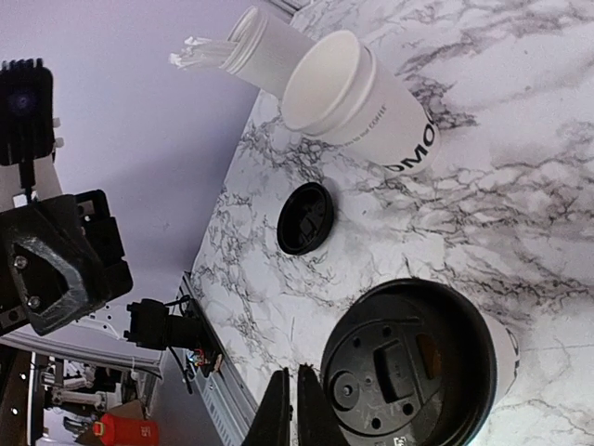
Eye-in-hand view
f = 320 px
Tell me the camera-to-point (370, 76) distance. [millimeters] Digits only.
196

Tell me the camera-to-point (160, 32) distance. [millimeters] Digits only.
601

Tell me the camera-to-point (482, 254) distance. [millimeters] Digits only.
207

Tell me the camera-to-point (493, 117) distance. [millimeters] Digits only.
223

